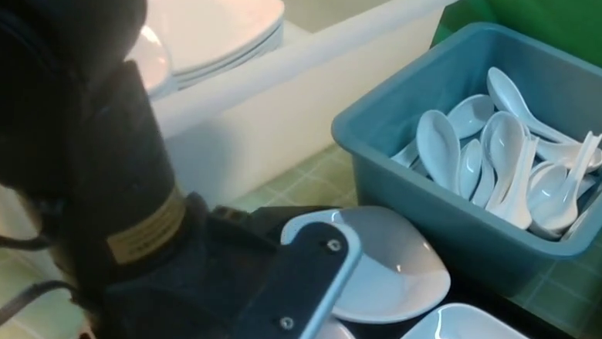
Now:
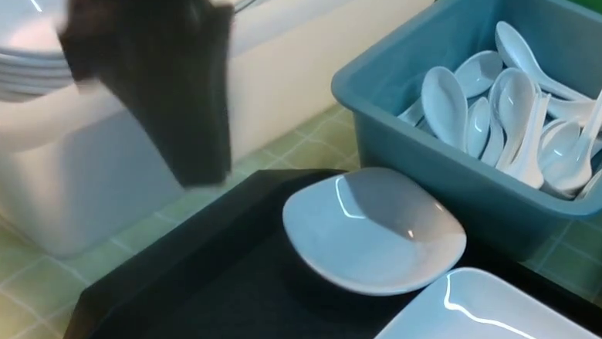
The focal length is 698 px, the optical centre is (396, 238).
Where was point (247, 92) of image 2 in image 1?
[252, 134]
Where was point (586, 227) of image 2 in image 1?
[572, 265]
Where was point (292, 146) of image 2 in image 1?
[292, 183]
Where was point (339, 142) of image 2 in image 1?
[337, 180]
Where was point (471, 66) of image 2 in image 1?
[464, 109]
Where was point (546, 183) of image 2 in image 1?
[534, 222]
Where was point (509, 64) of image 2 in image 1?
[500, 107]
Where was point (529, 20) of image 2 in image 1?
[519, 66]
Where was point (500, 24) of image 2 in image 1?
[492, 69]
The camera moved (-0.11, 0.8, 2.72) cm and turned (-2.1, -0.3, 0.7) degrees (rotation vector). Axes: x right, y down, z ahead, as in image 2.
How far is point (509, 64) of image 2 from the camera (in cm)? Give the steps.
Match in image 1: (500, 107)
Lens distortion: small
Corrected for the turn = (500, 107) rotated by (2.1, 0.3, -0.7) degrees = (503, 79)
Parallax in y = 79 - 64 = 15 px
Pixels from centre = 79 - 238 = -159 px
Depth = (focal length * move down - pixels from centre * move ahead) / parallax = (698 * 0.8 - (-159) * 2.72) / 15 = (558.4 - (-432.48)) / 15 = 990.88 / 15 = 66.1 cm
